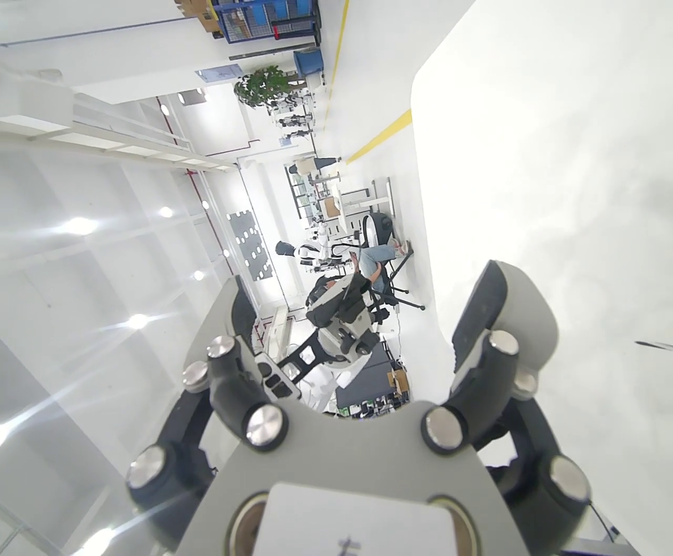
The z-distance from the camera to the point at 213,198 is 21.7 feet.
The point at 140,423 is at a depth of 11.5 feet.
A string stretched from the point at 140,423 to the point at 102,439 would measure 1.6 feet.
The depth at the point at 613,48 is 0.5 feet.
In this image, the depth of the point at 349,120 is roughly 12.0 feet.
Comparing how far the point at 476,202 and the point at 102,439 are from the camera, the nearer is the point at 476,202.
The point at 374,169 sits 10.2 feet from the camera.
